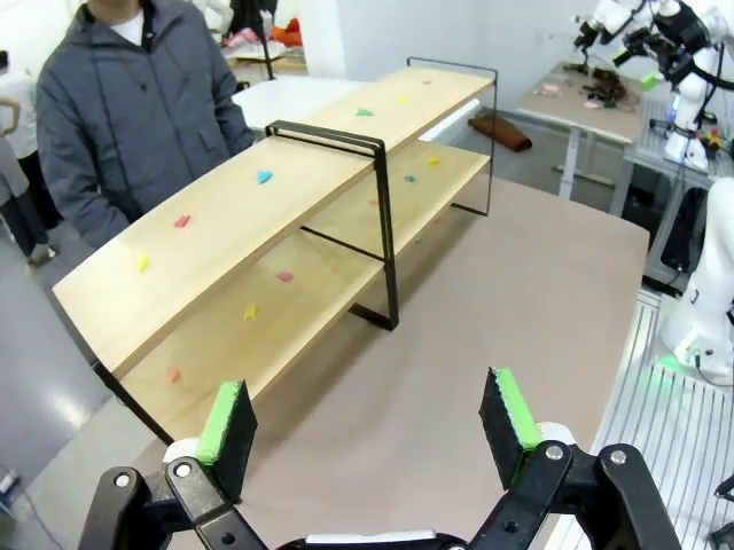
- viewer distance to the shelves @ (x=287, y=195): 0.46 meters
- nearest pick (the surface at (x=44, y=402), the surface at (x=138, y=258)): The surface at (x=138, y=258)
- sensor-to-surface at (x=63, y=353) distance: 1.95 meters
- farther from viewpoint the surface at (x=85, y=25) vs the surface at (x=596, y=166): The surface at (x=596, y=166)
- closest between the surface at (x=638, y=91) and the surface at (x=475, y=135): The surface at (x=638, y=91)
